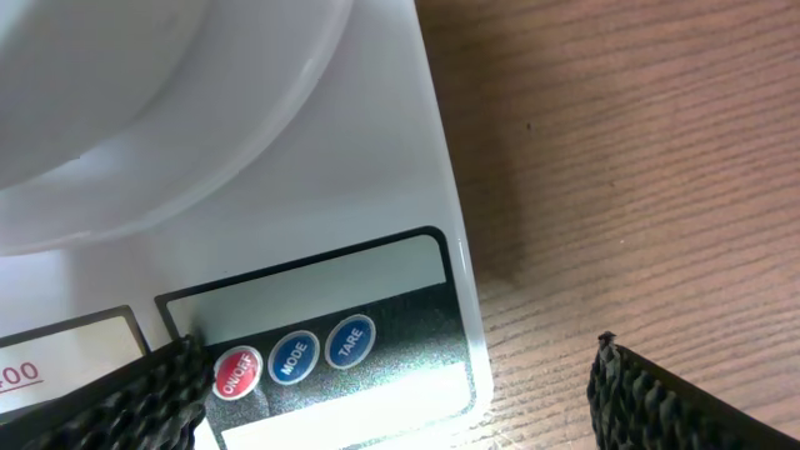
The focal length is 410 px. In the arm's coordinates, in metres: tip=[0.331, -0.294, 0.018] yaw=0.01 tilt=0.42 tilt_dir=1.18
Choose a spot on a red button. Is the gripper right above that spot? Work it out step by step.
Red button: pixel (239, 370)
Spot straight below the gripper: (393, 354)
Offset right in the image ≈ -0.038 m
Offset up in the image ≈ -0.002 m
Image right, in the arm's axes = (cos(yaw), sin(yaw)) = (cos(0.01), sin(0.01)) = (1.000, 0.010)
Image up, in the arm's axes = (-sin(yaw), cos(yaw)) = (-0.010, 1.000)
Move = offset right * image right + offset up * image up = -0.038 * (1.000, 0.010) + (-0.002) * (-0.010, 1.000) = (-0.038, -0.002) m
New position = tip + move = (0.331, -0.294) + (-0.038, -0.002) = (0.293, -0.296) m
Distance to move = sqrt((-0.038)^2 + (-0.002)^2) = 0.038 m
Lined up (within 0.02 m)? 0.038 >= 0.02, so no
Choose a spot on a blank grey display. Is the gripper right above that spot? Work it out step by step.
Blank grey display: pixel (313, 281)
Spot straight below the gripper: (393, 354)
Offset right in the image ≈ -0.020 m
Offset up in the image ≈ 0.020 m
Image right, in the arm's axes = (cos(yaw), sin(yaw)) = (cos(0.01), sin(0.01)) = (1.000, 0.010)
Image up, in the arm's axes = (-sin(yaw), cos(yaw)) = (-0.010, 1.000)
Move = offset right * image right + offset up * image up = -0.020 * (1.000, 0.010) + 0.020 * (-0.010, 1.000) = (-0.020, 0.020) m
New position = tip + move = (0.331, -0.294) + (-0.020, 0.020) = (0.311, -0.274) m
Distance to move = sqrt((-0.020)^2 + 0.020^2) = 0.028 m
Lined up (within 0.02 m)? 0.028 >= 0.02, so no
